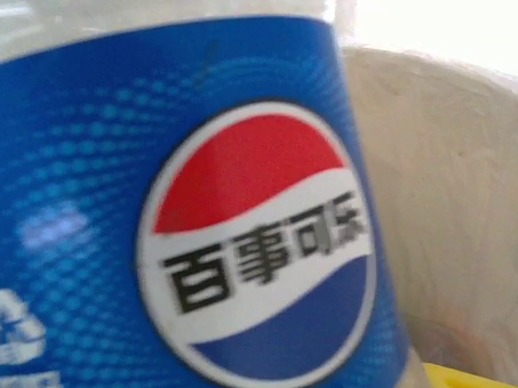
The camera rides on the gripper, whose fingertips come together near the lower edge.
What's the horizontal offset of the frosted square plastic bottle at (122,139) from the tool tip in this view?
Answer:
left by 1.5 cm
